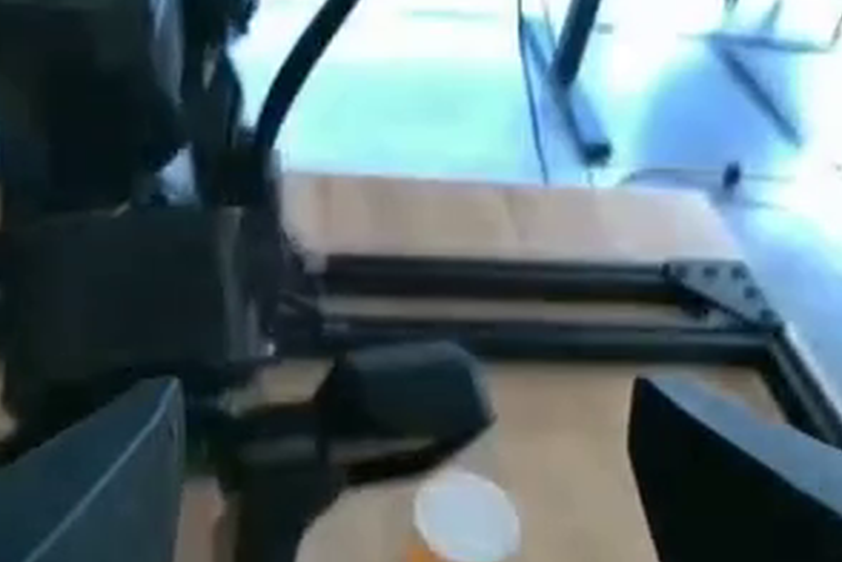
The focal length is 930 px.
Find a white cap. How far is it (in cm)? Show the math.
Location: (465, 506)
Opposite edges: (416, 517), (516, 517)
Span in the image = 516 - 416 = 100 px
Actual span ≈ 4.3 cm
Depth = focal length × actual span / span in the image = 930 × 4.3 / 100 = 40.0 cm
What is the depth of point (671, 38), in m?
3.094
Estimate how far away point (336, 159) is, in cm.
227.2
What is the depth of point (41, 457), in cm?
8.2
